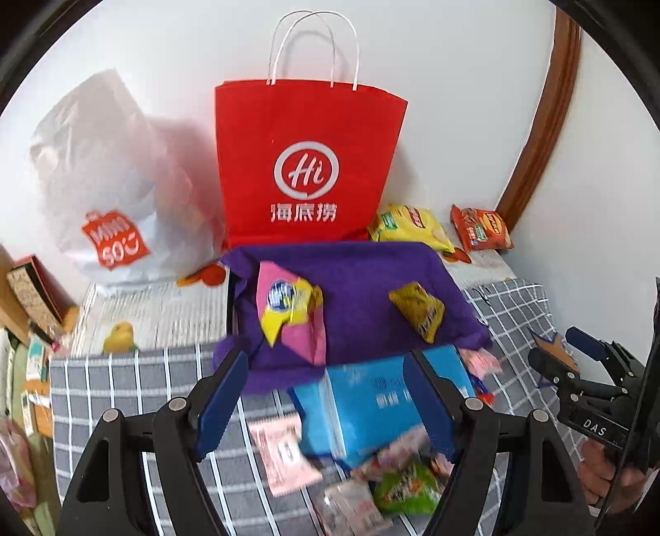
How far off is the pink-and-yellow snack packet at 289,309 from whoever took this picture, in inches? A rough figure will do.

Seen from the camera, the pink-and-yellow snack packet at 289,309 lies at a depth of 11 in.

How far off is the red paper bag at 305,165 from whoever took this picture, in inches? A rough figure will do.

Seen from the camera, the red paper bag at 305,165 lies at a depth of 12 in.

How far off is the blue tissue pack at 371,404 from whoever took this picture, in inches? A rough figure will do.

Seen from the camera, the blue tissue pack at 371,404 lies at a depth of 8 in.

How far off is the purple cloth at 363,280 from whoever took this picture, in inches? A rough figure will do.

Seen from the camera, the purple cloth at 363,280 lies at a depth of 15 in.

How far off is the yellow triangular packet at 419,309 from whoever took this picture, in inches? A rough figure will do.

Seen from the camera, the yellow triangular packet at 419,309 lies at a depth of 13 in.

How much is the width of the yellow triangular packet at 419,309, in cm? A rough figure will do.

The width of the yellow triangular packet at 419,309 is 5 cm.

